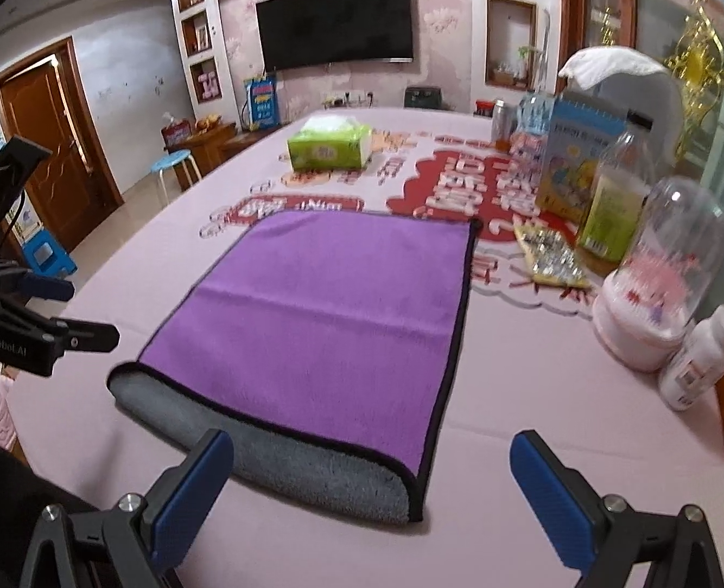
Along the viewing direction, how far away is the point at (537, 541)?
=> 5.9 in
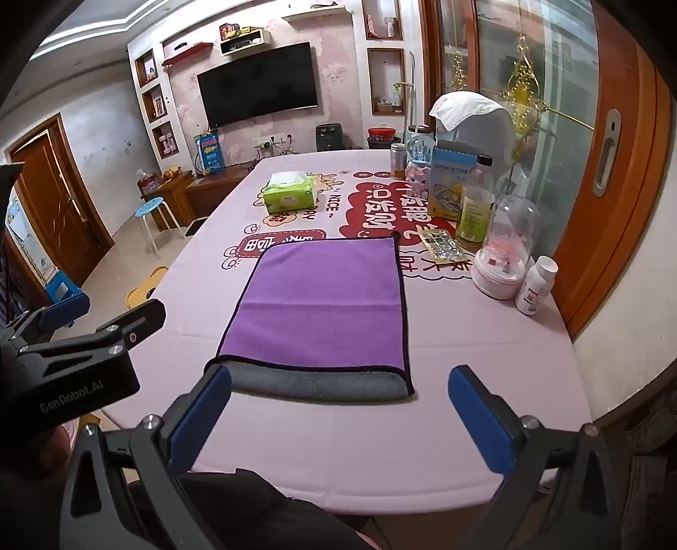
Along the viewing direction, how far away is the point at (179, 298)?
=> 19.2 in
